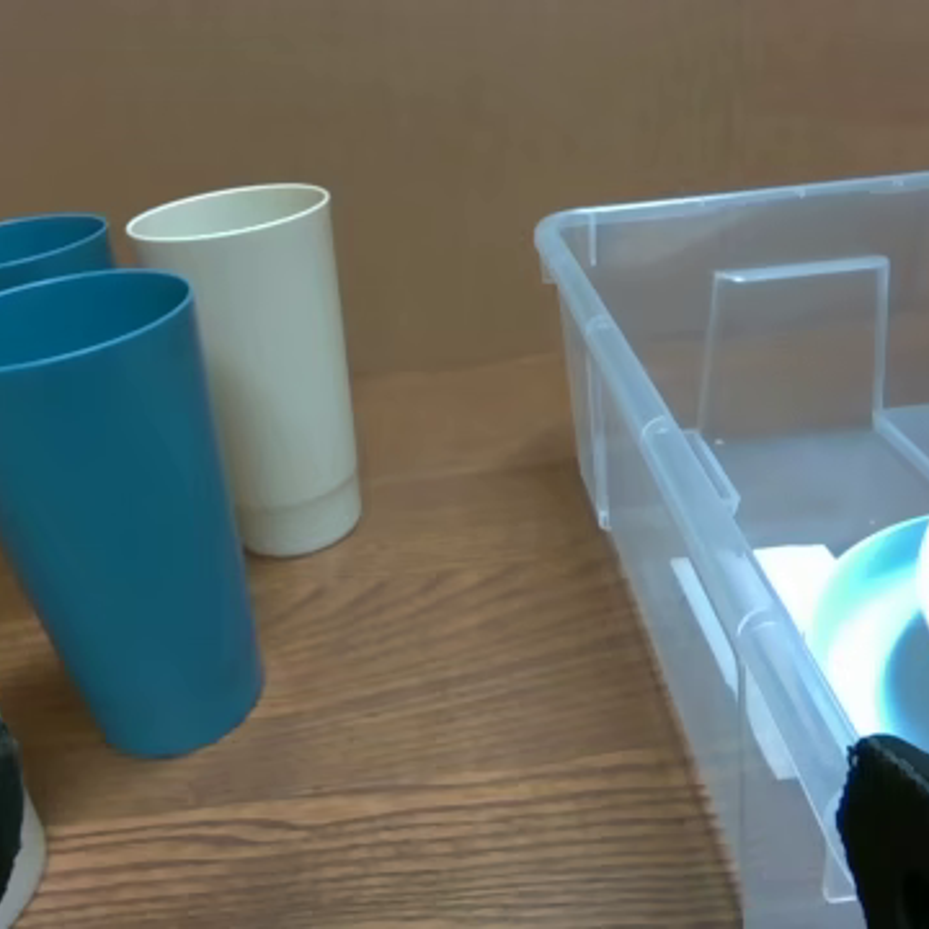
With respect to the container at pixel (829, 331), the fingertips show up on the left side of the frame.
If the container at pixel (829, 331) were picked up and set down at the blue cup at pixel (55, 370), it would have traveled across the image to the left.
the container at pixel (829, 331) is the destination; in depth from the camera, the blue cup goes farther
